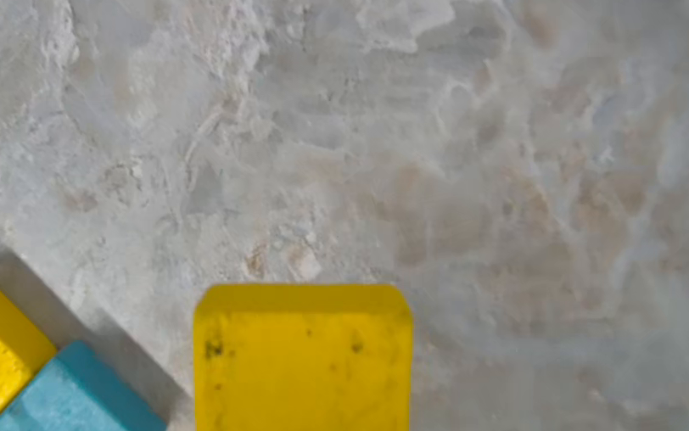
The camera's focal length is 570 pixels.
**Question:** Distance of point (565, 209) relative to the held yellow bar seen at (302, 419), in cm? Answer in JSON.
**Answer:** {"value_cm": 8.9}

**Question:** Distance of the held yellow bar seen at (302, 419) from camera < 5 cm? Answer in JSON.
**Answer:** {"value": false}

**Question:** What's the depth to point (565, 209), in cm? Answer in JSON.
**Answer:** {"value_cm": 13.6}

